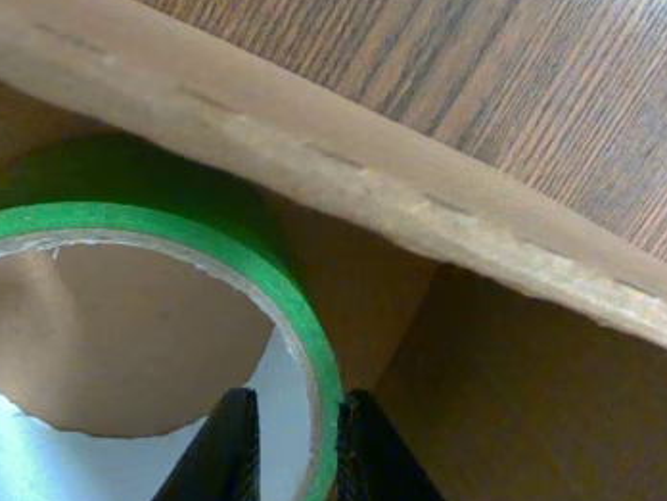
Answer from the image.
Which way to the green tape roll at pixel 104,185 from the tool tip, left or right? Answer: Left
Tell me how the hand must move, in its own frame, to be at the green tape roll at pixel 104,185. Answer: 0.032 metres left, then 0.029 metres up, then 0.021 metres forward
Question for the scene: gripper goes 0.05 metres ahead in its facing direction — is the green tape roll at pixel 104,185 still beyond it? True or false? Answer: False
